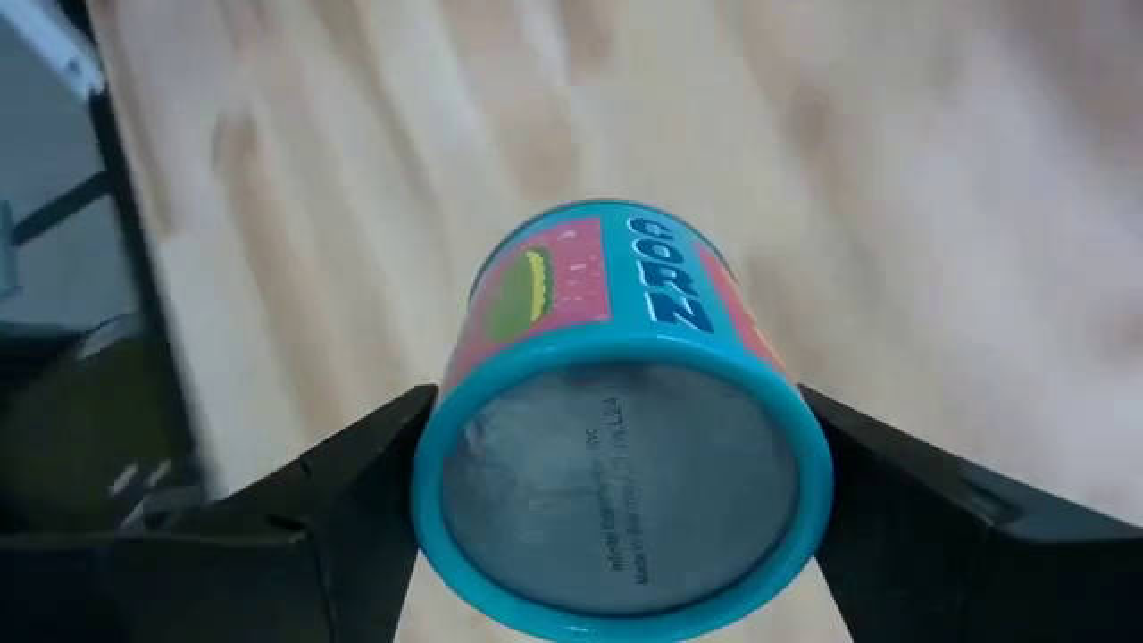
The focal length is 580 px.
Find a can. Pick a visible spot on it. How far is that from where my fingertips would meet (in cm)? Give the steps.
Where the fingertips would meet: pixel (623, 417), depth ≈ 10.9 cm
Can: pixel (617, 467), depth ≈ 9.5 cm
Ahead = object depth - fingertip depth = 9.5 - 10.9 = -1.4 cm
Right of the fingertips ≈ -0.2 cm
Down from the fingertips ≈ 0.6 cm
Total distance = √(ahead² + right² + down²) = √((-1.4)² + (-0.2)² + 0.6²) = 1.5 cm
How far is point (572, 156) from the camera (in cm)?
31.2
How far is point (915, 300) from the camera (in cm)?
26.4
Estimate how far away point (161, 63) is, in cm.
39.4
